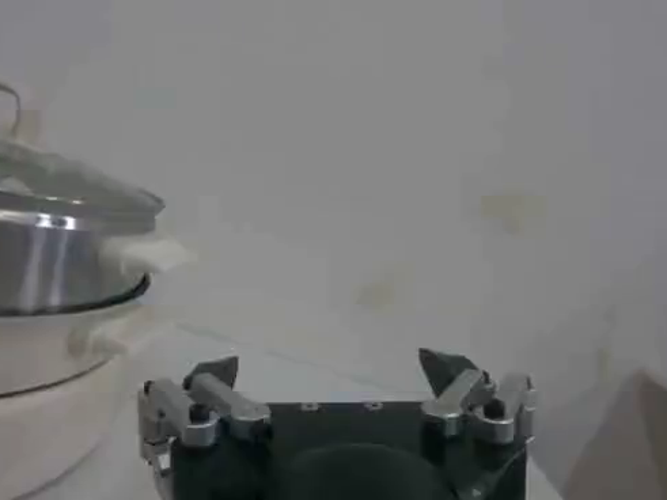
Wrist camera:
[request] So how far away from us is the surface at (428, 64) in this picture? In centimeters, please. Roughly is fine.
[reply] 63 centimeters
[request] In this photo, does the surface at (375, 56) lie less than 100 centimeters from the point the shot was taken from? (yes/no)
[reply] yes
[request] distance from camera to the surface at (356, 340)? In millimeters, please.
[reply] 690 millimeters
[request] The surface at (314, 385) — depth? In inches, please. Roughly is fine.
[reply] 25 inches
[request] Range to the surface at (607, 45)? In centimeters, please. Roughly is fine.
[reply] 62 centimeters
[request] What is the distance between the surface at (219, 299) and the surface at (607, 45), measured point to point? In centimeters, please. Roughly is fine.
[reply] 66 centimeters
